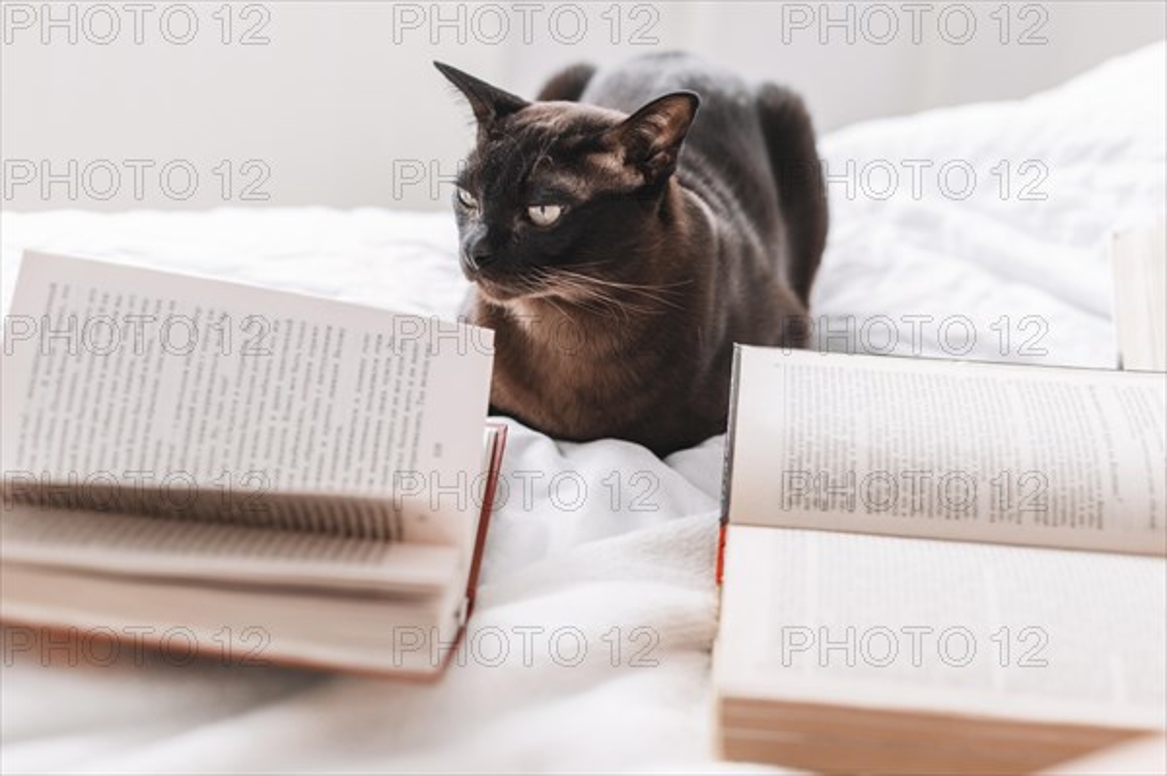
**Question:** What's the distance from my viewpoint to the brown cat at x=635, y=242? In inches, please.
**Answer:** approx. 34.8 inches

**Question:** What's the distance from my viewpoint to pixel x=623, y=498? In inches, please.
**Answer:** approx. 32.4 inches

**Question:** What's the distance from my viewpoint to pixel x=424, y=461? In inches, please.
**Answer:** approx. 27.9 inches

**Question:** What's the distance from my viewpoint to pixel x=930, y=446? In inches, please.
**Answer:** approx. 29.5 inches

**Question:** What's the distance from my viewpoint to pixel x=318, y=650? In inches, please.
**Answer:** approx. 26.6 inches

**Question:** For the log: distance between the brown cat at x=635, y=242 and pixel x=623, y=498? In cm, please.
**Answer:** approx. 13.5 centimetres

